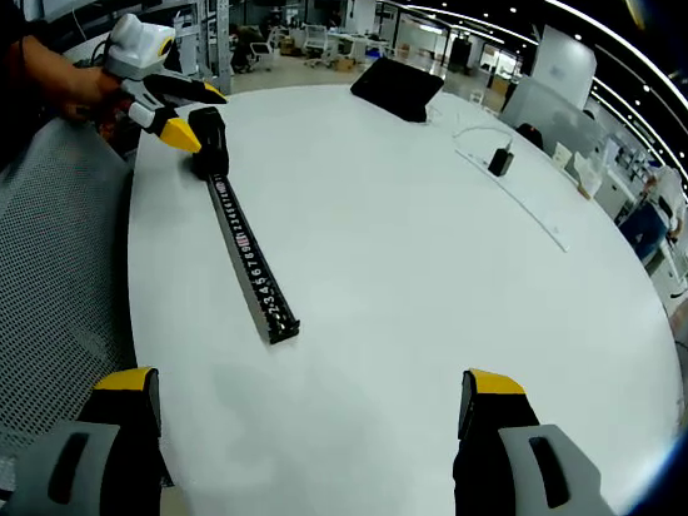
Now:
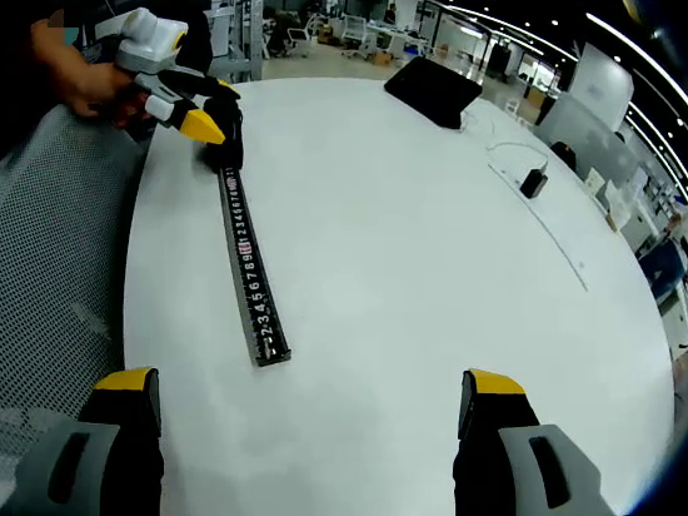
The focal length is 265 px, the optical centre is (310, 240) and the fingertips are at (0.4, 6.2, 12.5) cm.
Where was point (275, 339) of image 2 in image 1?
[283, 315]
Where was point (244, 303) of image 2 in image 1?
[250, 290]
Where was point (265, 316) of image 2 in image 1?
[270, 296]
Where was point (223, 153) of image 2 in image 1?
[208, 161]
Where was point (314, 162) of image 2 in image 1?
[295, 163]
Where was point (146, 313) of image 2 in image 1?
[150, 319]
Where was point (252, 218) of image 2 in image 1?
[245, 215]
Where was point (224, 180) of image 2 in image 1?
[214, 185]
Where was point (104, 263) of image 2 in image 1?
[104, 275]
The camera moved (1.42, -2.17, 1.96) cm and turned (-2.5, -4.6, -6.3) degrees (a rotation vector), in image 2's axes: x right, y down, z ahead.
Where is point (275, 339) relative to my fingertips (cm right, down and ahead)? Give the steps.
In image 1: (283, 315)
Lens distortion: too large to triangulate
Depth ≈ 17.9 cm
Right of the camera ≈ -2.5 cm
Down from the camera ≈ 7.0 cm
From the fingertips = (right, down, depth) - fingertips = (-2.5, 7.0, 17.9) - (0.4, 6.2, 12.5) = (-2.9, 0.8, 5.4) cm
Between the fingers? no
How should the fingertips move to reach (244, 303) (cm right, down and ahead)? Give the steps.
In image 1: (250, 290)
Lens distortion: small
Corrected for the turn = (250, 290) rotated by (2.5, 4.6, 6.3) degrees = (268, 272)
Parallax in y = 272 - 303 = -31 px
Pixels from centre = 272 - 240 = 32 px
Depth = (focal length · move down - pixels from centre · move ahead) / parallax = (265 · (-2.17) - 32 · 1.96) / (-31) = (-575.05 - 62.72) / (-31) = -637.77 / (-31) = 20.6 cm
Right of the camera ≈ -5.3 cm
Down from the camera ≈ 5.1 cm
From the fingertips = (right, down, depth) - fingertips = (-5.3, 5.1, 20.6) - (0.4, 6.2, 12.5) = (-5.7, -1.1, 8.1) cm
Between the fingers? no
